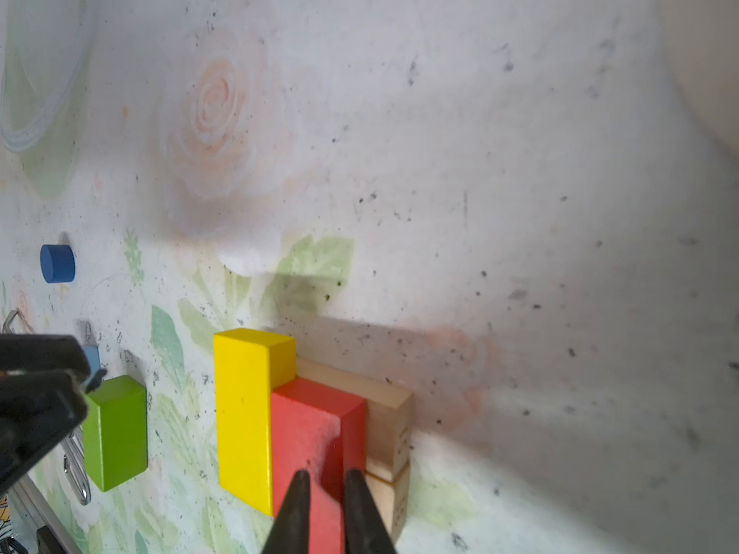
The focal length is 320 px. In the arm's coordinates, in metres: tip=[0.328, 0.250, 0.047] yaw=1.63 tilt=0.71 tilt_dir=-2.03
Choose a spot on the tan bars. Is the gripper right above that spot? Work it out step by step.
Tan bars: pixel (387, 427)
Where the gripper would land: (330, 482)
Gap right in the image ≈ 0.011 m
Gap up in the image ≈ 0.012 m
Image right, in the arm's axes = (cos(yaw), sin(yaw)) = (cos(1.63), sin(1.63)) = (-0.059, 0.998)
Image up, in the arm's axes = (-sin(yaw), cos(yaw)) = (-0.998, -0.059)
Move = gap right · image right + gap up · image up = 0.011 · (-0.059, 0.998) + 0.012 · (-0.998, -0.059) = (-0.013, 0.010) m
Target = tip + move = (0.328, 0.250) + (-0.013, 0.010) = (0.315, 0.260) m
Distance to move = √((-0.013)² + 0.010²) = 0.016 m
Lined up (within 0.02 m)? 0.016 < 0.02, so yes
